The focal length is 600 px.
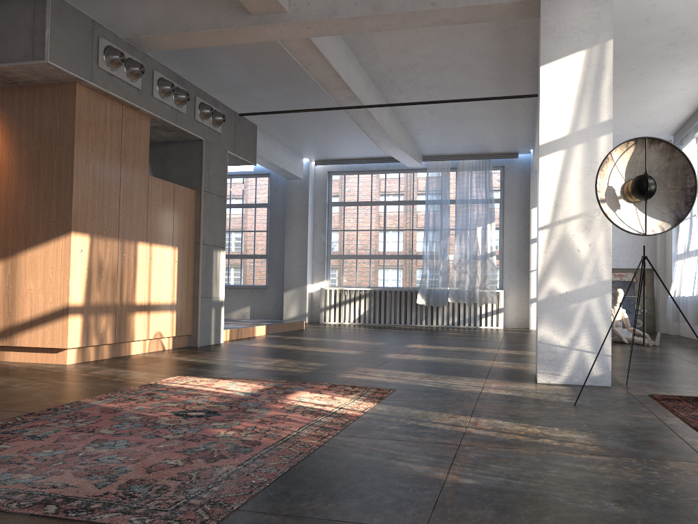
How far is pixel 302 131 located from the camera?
12.1 meters

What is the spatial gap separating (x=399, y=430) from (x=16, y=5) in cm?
513

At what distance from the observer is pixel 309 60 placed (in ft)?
23.6

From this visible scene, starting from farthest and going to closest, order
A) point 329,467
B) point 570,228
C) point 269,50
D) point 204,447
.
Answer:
point 269,50, point 570,228, point 204,447, point 329,467

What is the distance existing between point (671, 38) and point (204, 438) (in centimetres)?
745

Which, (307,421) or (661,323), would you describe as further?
(661,323)

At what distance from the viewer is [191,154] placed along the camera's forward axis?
7.97 metres

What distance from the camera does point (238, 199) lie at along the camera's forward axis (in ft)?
50.8

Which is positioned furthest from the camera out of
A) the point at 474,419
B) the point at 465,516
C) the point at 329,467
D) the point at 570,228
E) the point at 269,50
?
the point at 269,50

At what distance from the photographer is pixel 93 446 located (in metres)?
2.75

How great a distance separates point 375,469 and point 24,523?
4.09ft

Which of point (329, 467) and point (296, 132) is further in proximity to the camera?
point (296, 132)

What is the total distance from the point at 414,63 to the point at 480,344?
13.6 ft

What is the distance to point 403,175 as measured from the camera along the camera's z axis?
14508mm

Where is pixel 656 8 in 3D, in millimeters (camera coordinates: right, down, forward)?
(3145, -2980, 6752)

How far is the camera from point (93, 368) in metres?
5.50

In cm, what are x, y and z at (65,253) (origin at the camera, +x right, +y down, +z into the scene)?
(-295, -21, 575)

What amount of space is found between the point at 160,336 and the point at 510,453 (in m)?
5.42

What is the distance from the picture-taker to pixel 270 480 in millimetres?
2309

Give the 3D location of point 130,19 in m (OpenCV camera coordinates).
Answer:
(-2.56, -2.68, 6.32)

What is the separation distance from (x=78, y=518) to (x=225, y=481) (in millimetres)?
538

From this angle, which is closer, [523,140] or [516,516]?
[516,516]

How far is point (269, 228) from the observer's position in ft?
50.2
